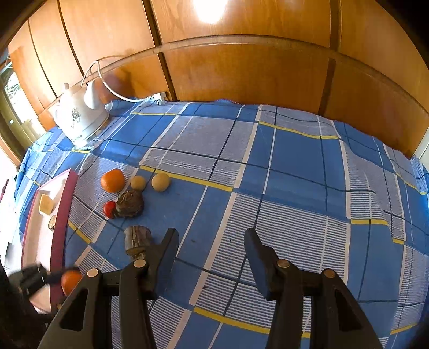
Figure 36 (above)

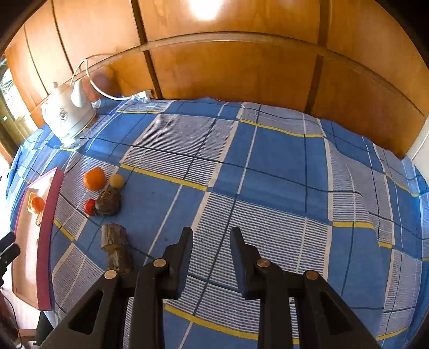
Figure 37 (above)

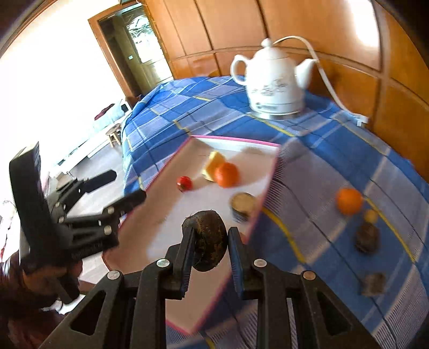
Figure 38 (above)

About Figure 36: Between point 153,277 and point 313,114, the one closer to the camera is point 153,277.
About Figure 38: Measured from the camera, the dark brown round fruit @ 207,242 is 10.9 cm away.
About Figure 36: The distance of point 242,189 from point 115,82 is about 52.3 cm.
